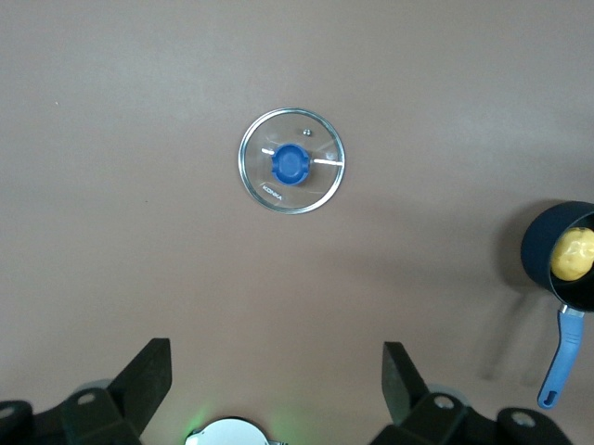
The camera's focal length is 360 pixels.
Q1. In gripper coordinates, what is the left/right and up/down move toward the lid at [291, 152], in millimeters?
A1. 2 left; 138 up

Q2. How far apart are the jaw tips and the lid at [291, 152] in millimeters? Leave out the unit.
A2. 403

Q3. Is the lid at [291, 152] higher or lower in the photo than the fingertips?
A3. higher

